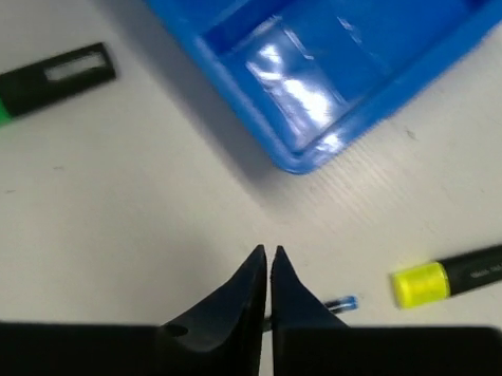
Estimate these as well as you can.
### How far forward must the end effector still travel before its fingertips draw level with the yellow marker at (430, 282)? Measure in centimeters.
Approximately 5.8 cm

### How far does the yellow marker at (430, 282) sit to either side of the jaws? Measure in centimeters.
10.4 cm to the right

